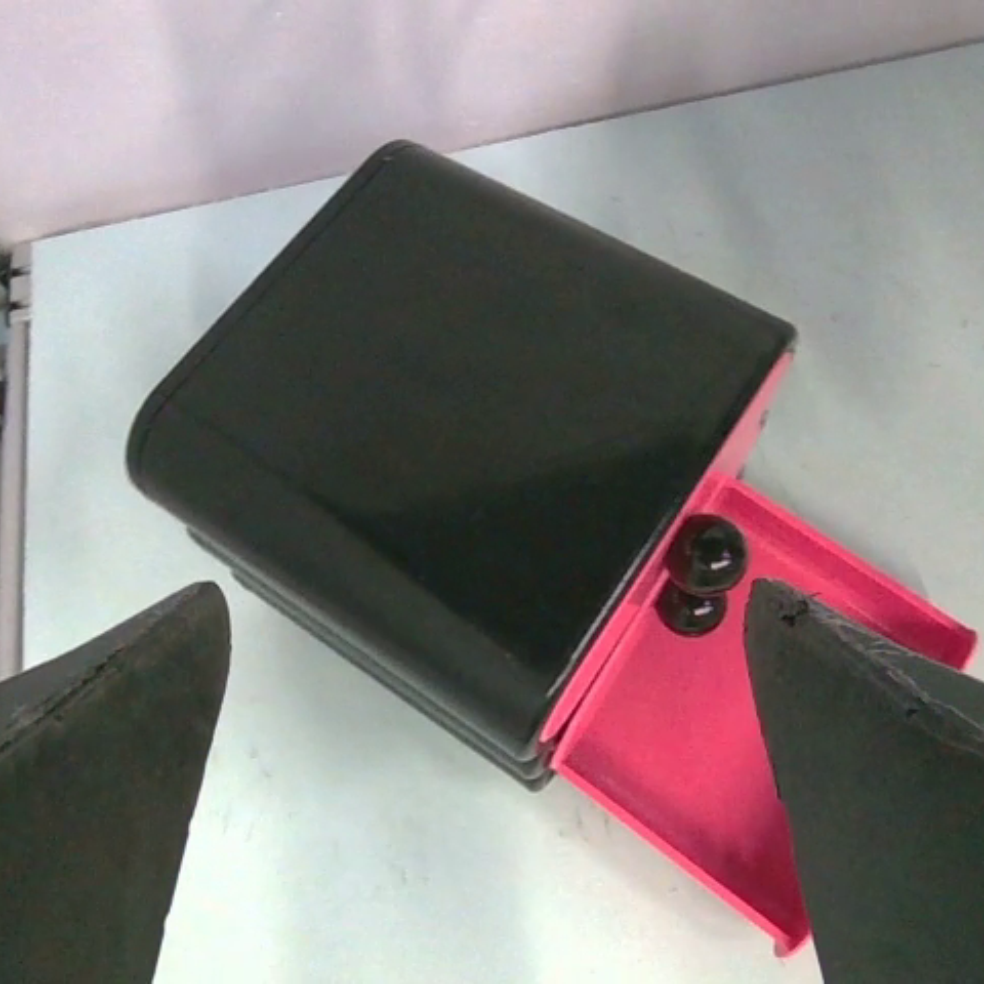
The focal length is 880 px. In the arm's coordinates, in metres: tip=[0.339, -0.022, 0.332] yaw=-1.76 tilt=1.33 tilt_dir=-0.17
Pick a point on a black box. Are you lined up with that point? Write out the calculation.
Black box: at (441, 408)
Spot straight below the gripper: (532, 757)
Error right in the image ≈ -0.030 m
Error up in the image ≈ 0.123 m
Image right, in the arm's axes = (cos(yaw), sin(yaw)) = (cos(-1.76), sin(-1.76)) = (-0.188, -0.982)
Image up, in the arm's axes = (-sin(yaw), cos(yaw)) = (0.982, -0.188)
Move = error right · image right + error up · image up = -0.030 · (-0.188, -0.982) + 0.123 · (0.982, -0.188) = (0.126, 0.006) m
Goal = tip + move = (0.339, -0.022) + (0.126, 0.006) = (0.465, -0.016) m
Length of the move = √(0.126² + 0.006²) = 0.126 m
Lined up (within 0.02 m)? 0.126 ≥ 0.02, so no
